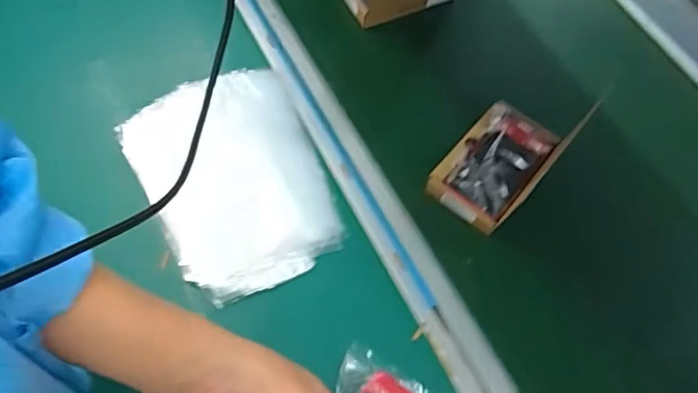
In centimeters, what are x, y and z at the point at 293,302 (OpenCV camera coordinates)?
(-5.1, 9.6, 53.3)

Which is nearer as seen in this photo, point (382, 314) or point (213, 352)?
point (213, 352)

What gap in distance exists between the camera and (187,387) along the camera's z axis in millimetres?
358

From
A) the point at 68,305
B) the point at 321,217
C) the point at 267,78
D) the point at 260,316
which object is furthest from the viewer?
the point at 267,78

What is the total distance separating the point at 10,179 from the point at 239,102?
1.068 feet

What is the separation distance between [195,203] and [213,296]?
10.0 centimetres

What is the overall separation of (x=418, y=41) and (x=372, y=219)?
24.8 centimetres

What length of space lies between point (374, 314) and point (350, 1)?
0.39 m

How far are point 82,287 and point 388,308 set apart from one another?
27.6cm

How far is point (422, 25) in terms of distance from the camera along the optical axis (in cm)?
69.9

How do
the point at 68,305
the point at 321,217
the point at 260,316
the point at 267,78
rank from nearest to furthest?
the point at 68,305
the point at 260,316
the point at 321,217
the point at 267,78

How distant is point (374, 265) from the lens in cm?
55.3

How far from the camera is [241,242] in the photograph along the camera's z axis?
55.9cm

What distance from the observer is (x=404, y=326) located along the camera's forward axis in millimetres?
530

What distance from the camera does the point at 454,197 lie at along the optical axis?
0.58m

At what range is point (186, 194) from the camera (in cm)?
58.0

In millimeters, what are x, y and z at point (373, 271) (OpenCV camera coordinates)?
(23, 71, 550)

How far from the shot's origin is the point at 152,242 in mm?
553

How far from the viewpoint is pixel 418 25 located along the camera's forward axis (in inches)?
27.55

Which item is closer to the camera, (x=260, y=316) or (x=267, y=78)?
(x=260, y=316)

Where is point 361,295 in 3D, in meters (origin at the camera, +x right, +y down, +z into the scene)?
(0.012, 0.091, 0.538)

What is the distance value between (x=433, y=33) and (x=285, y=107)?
20.4cm
